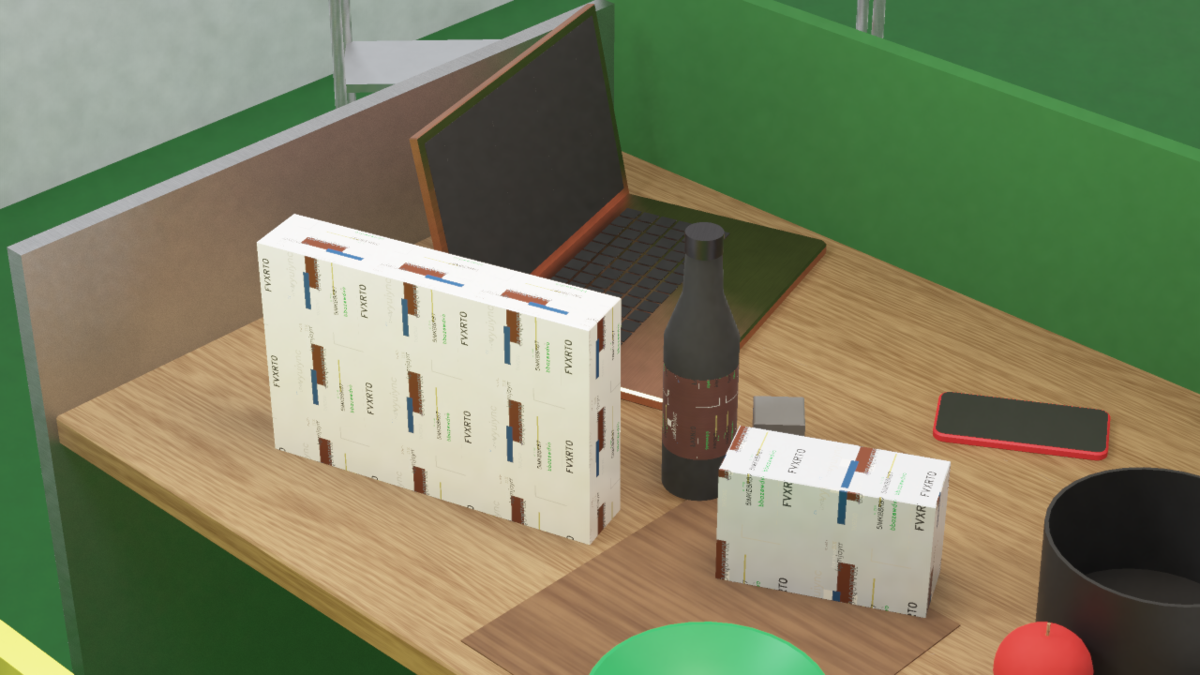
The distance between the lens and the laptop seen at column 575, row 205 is 2.19 meters.
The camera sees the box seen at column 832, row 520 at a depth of 1.70 meters.
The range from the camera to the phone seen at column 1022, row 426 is 1.93 meters.
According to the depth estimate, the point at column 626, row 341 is 2.04 meters from the camera.
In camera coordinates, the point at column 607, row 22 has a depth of 2.31 meters.
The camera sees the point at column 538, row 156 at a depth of 2.12 meters.
